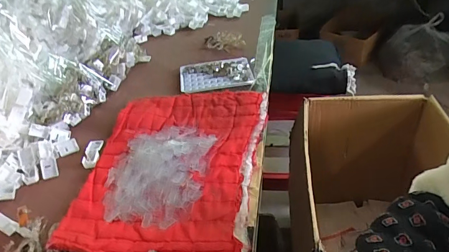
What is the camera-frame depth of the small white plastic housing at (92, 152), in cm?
51.2
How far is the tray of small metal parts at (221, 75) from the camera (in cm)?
65.5
